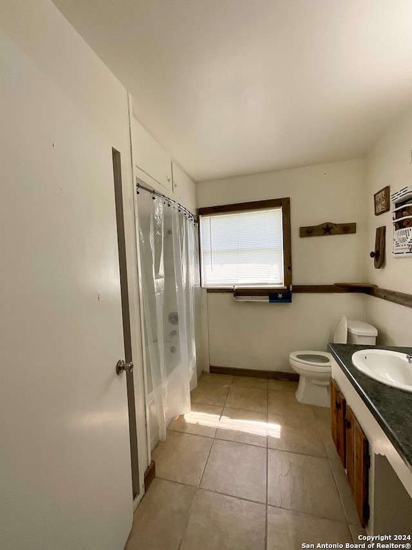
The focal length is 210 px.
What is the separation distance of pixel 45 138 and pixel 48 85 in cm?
19

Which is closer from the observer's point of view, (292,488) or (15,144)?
(15,144)

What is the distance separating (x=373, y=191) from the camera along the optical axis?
80.7 inches

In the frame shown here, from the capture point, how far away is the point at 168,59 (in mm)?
1077

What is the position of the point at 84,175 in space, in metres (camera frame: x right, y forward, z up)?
(-0.46, 0.81, 0.38)

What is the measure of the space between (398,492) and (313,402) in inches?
46.2

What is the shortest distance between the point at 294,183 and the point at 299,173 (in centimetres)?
11

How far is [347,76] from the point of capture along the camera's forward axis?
1223mm

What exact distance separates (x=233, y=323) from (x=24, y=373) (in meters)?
2.26

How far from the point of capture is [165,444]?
1.66m

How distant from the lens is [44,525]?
60cm

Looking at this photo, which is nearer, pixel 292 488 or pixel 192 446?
pixel 292 488

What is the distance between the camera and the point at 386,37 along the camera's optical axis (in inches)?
40.0

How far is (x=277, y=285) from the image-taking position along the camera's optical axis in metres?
2.51

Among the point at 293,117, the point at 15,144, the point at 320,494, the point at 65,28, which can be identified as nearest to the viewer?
the point at 15,144

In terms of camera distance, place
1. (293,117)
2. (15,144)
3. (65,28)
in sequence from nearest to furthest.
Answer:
1. (15,144)
2. (65,28)
3. (293,117)

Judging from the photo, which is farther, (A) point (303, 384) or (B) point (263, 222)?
(B) point (263, 222)

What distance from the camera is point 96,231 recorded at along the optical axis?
868 millimetres

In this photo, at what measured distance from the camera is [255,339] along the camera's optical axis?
2582 mm

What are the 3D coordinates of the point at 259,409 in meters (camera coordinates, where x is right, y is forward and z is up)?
(0.51, 2.01, -1.26)

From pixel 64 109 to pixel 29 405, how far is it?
0.92 meters

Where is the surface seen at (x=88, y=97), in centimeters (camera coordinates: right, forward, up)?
(-53, 96, 80)

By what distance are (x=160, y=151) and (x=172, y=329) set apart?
1505mm
